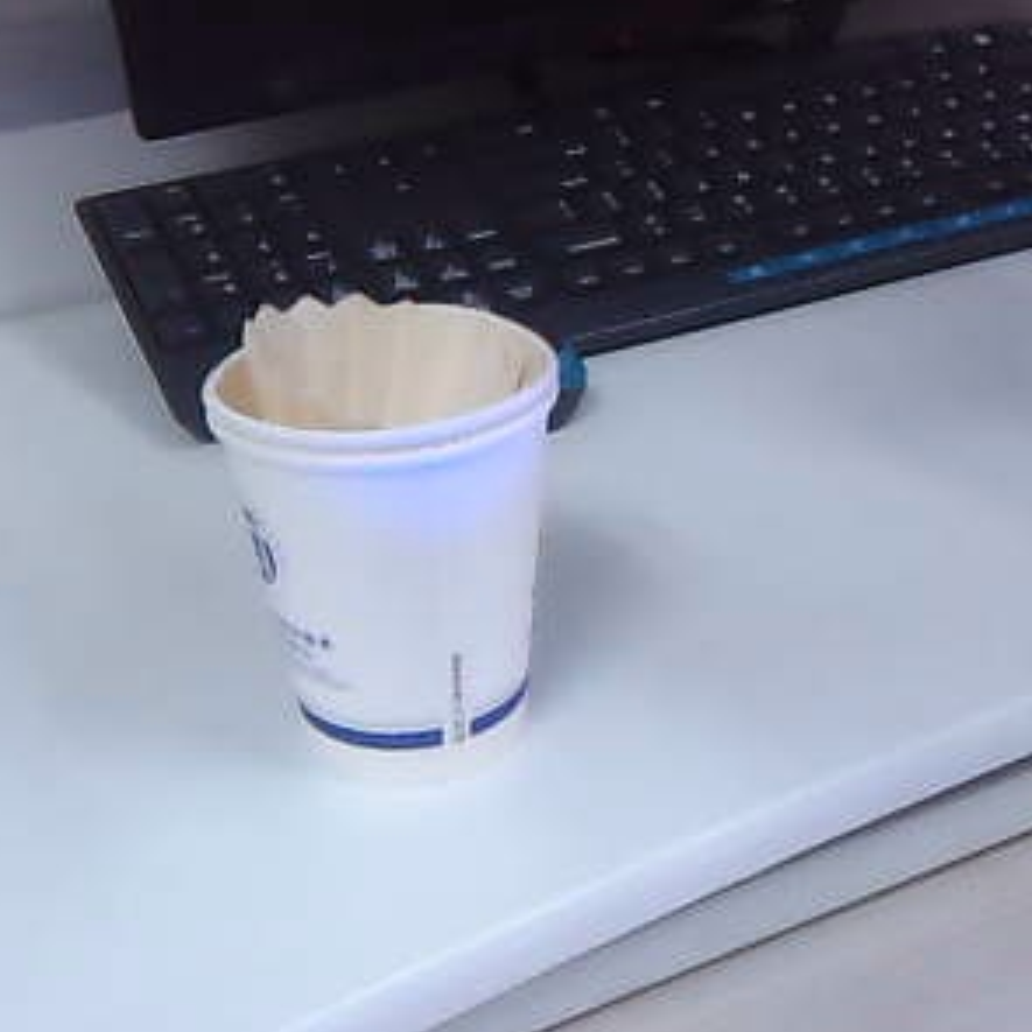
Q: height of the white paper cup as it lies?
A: It's 9 cm tall.
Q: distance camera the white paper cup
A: 33 cm or so.
